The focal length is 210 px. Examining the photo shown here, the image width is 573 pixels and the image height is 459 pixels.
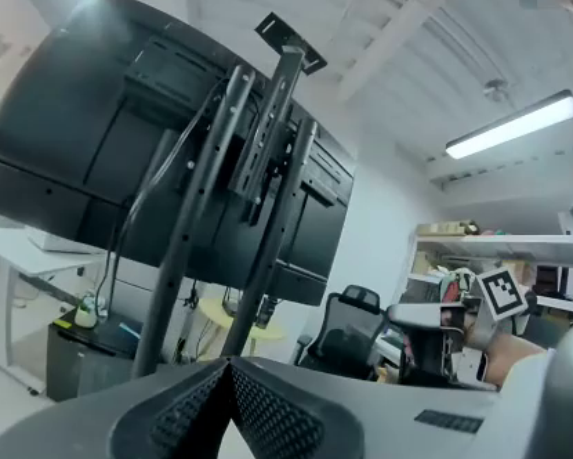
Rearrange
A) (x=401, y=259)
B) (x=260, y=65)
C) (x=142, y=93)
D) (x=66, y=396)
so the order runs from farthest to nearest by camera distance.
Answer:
1. (x=401, y=259)
2. (x=260, y=65)
3. (x=66, y=396)
4. (x=142, y=93)

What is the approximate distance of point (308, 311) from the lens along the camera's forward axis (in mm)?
1856

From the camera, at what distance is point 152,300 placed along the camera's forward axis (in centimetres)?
32.6

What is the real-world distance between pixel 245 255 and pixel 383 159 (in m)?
2.42

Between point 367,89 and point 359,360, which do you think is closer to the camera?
point 359,360

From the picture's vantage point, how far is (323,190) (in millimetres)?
687

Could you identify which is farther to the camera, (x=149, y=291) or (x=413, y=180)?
(x=413, y=180)

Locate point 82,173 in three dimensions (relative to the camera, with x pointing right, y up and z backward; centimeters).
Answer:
(-41.9, 13.4, -30.4)

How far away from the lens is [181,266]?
354 mm

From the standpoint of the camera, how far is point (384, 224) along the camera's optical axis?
93.43 inches

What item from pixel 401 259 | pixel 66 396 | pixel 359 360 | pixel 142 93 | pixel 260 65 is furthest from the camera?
pixel 401 259

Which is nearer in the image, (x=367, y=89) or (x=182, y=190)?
(x=182, y=190)

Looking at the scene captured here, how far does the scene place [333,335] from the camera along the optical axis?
67.67 inches

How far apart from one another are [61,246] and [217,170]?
1057 millimetres

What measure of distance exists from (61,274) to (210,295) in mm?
1607

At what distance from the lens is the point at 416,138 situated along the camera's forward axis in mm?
2442

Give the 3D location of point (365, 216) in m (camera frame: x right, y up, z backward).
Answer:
(0.828, 0.142, -2.228)

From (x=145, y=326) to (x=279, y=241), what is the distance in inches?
14.00

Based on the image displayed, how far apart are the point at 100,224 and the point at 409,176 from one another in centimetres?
315.2

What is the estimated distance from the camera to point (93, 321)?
683 mm

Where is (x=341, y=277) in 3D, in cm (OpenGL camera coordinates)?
(55.1, -45.8, -205.3)

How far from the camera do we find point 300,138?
0.55 metres

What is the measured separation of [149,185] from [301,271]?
1.875 feet
